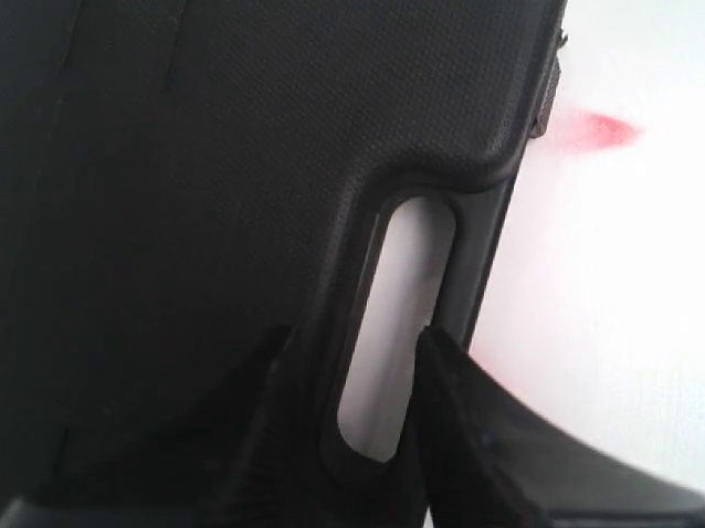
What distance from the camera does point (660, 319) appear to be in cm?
19.6

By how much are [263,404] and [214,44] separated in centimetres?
13.4

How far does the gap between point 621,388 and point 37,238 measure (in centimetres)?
20.9

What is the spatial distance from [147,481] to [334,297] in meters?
0.111

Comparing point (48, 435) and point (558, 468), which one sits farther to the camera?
point (48, 435)

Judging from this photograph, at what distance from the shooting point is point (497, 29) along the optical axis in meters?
0.156

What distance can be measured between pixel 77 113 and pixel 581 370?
198mm

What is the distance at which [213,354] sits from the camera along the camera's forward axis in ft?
0.555

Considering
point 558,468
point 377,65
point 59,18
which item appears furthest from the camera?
point 59,18

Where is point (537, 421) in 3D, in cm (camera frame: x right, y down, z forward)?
(2.7, 2.3, 8.0)

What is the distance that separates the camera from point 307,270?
16.5 cm

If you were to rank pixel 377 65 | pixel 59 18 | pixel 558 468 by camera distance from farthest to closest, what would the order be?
pixel 59 18
pixel 377 65
pixel 558 468

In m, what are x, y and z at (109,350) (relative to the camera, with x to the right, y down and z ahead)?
(-0.078, 0.028, 0.177)

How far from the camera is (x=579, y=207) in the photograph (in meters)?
0.203

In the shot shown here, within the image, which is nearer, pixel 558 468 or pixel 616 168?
pixel 558 468

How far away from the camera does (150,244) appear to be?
175 mm

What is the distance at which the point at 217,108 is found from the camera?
173 millimetres

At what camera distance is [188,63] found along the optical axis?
176 mm

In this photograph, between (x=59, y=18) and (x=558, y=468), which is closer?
(x=558, y=468)

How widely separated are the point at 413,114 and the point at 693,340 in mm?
128

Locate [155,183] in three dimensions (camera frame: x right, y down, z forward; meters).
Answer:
(-0.064, -0.026, 0.176)

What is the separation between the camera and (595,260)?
0.660ft

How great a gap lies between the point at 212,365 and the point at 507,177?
0.107 m
